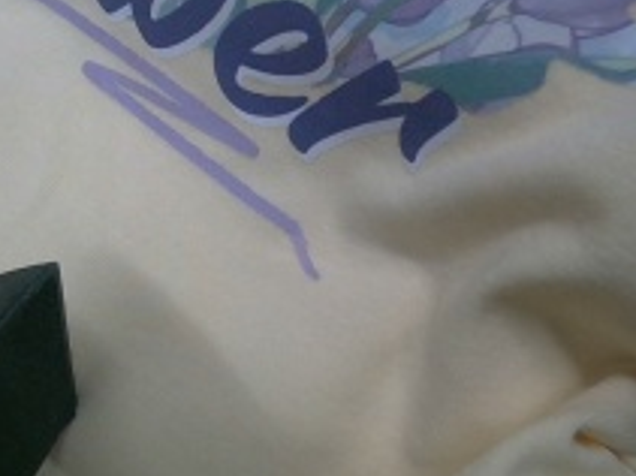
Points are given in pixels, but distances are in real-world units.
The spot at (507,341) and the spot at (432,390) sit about 1.2 centimeters from each other.
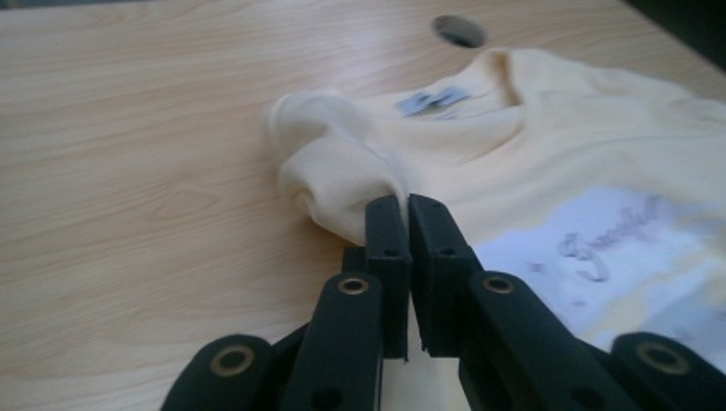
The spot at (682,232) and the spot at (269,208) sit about 24.8 centimeters from each other.
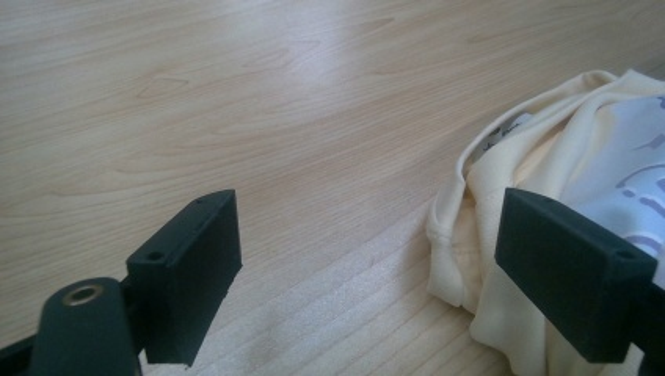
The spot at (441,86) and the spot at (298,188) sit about 13.0 centimeters from each other.
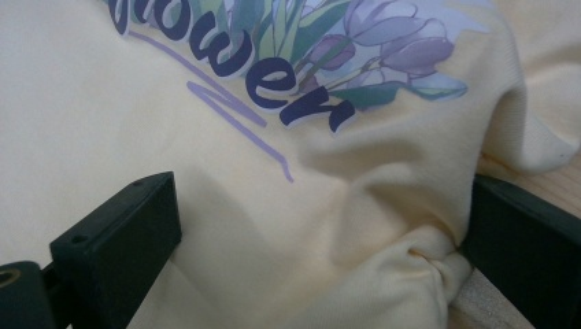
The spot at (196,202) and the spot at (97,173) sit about 4.3 centimeters from each other.
